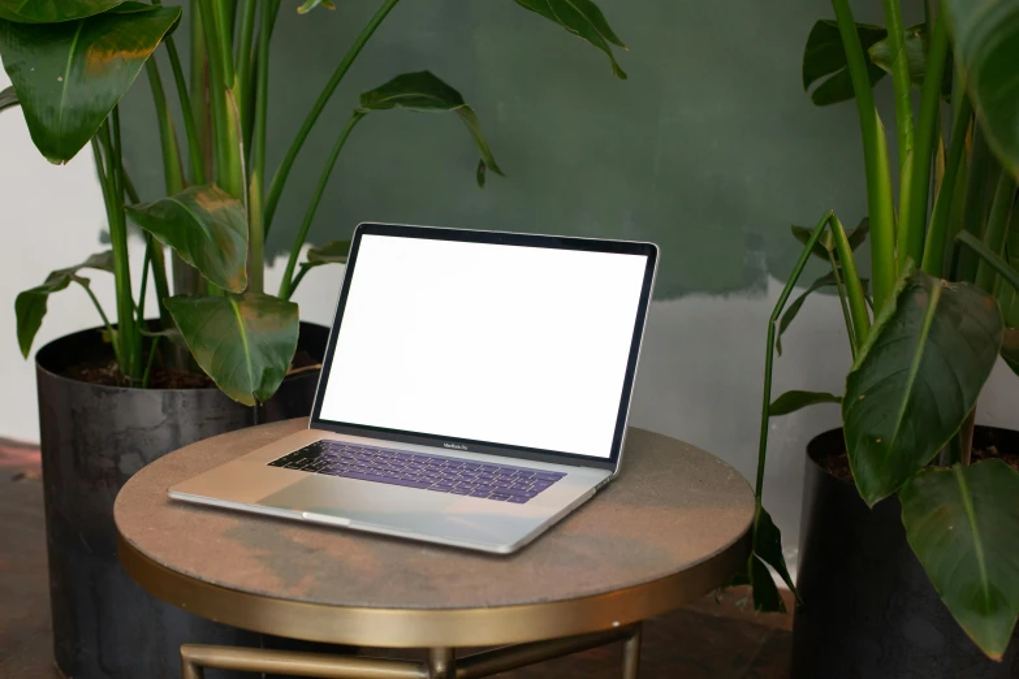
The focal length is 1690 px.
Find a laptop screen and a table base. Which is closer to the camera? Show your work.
Laptop screen: at (486, 341), depth ≈ 167.9 cm
Table base: at (407, 670), depth ≈ 149.0 cm
Comparison: 149.0 < 167.9
Closer to the camera: table base
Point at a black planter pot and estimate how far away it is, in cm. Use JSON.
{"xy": [93, 485], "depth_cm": 196.7}
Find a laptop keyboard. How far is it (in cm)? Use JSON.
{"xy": [421, 470], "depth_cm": 156.1}
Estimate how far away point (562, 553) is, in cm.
139.1
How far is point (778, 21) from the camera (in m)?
2.200
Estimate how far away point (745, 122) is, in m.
2.251
